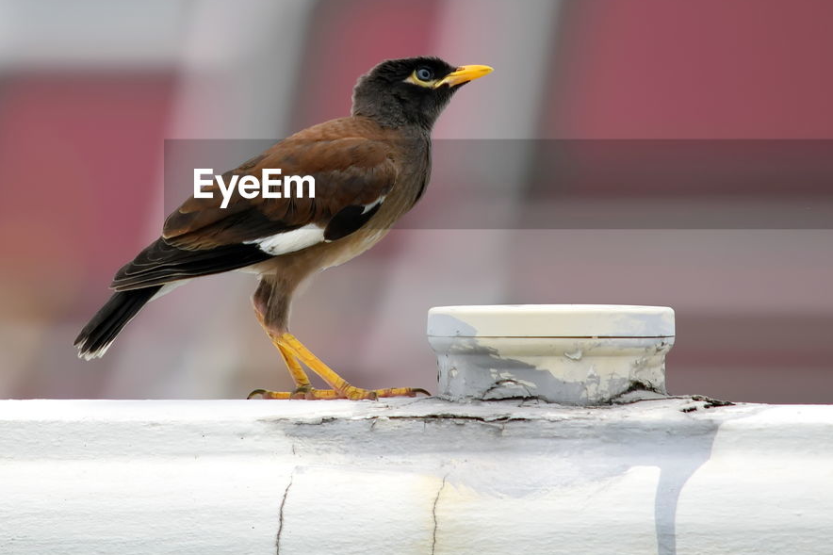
Input: Distance, the white plastic cap at (551, 320) to the common myna bird at (302, 220)? I need it in millimeters.
Output: About 230 mm
Input: Estimate the camera's range to the common myna bird. I need it in millimeters.
Output: About 918 mm
Input: Next, the distance between the surface at (758, 30) and the round plastic fitting at (548, 350). I need it in millimeters.
Output: About 523 mm
Input: Say the depth of the surface at (274, 96). I need it in millimeters.
Output: About 1230 mm
Input: Not the pixel distance, the real one: how far is the surface at (757, 71) from the surface at (274, 96)? I need it in millimeters.
Output: About 322 mm
